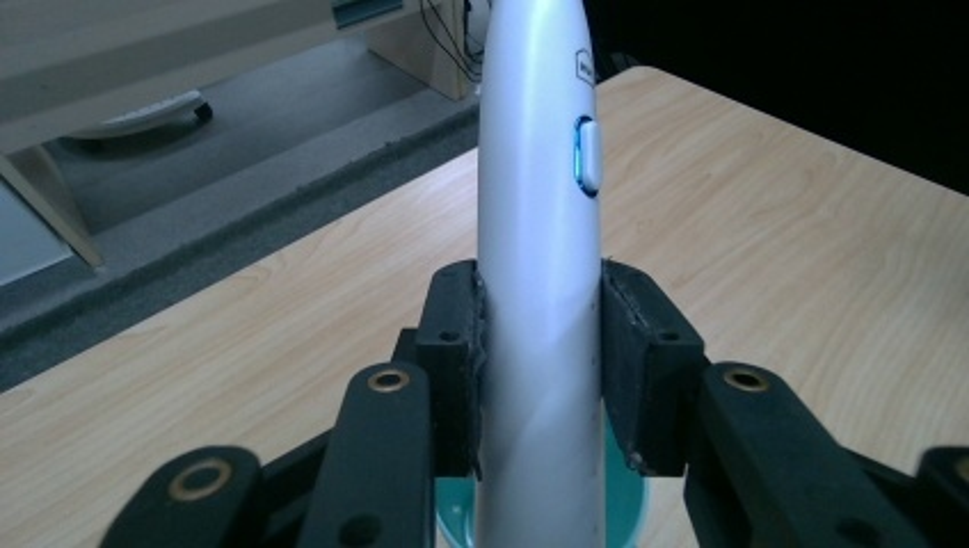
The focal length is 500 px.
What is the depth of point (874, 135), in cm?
66.8
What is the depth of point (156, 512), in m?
0.052
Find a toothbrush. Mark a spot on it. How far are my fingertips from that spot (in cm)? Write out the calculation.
Where the fingertips would meet: pixel (527, 307), depth ≈ 11.4 cm
Toothbrush: pixel (538, 254), depth ≈ 9.1 cm
Ahead = object depth - fingertip depth = 9.1 - 11.4 = -2.3 cm
Right of the fingertips ≈ 0.0 cm
Down from the fingertips ≈ -1.1 cm
Distance = √(ahead² + right² + down²) = √((-2.3)² + 0.0² + (-1.1)²) = 2.5 cm
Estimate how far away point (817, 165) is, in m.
0.466
